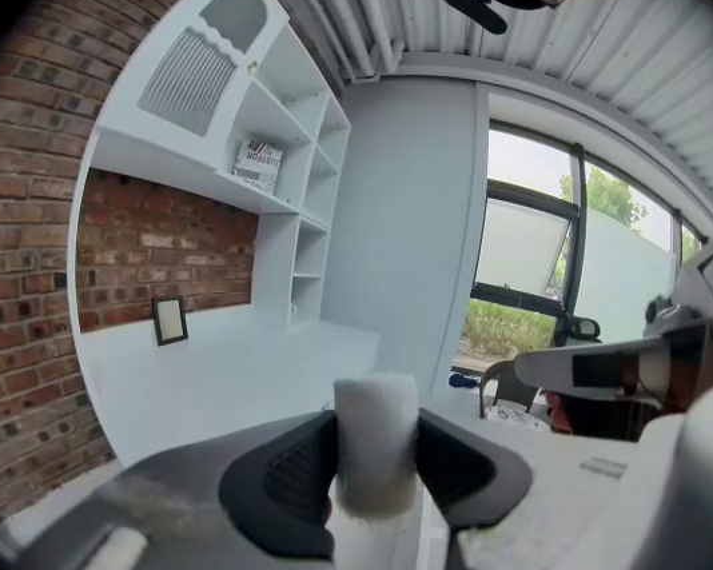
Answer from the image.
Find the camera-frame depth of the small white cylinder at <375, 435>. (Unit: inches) It's roughly 3.0 inches from the lens.
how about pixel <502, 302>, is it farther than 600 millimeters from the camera yes
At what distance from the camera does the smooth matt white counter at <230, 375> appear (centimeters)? Depth: 44.0 centimeters.
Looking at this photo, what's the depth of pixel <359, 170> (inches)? Estimated at 50.5 inches.
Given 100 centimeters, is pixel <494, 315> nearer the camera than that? no
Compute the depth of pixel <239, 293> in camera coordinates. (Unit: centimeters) Looks like 91.7 centimeters.
